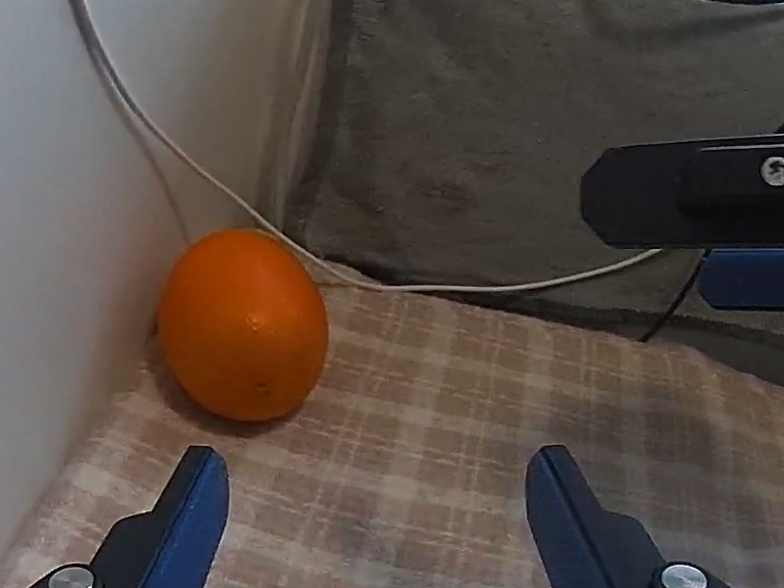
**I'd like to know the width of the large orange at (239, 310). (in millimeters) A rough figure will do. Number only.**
61

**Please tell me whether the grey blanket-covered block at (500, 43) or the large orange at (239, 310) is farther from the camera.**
grey blanket-covered block

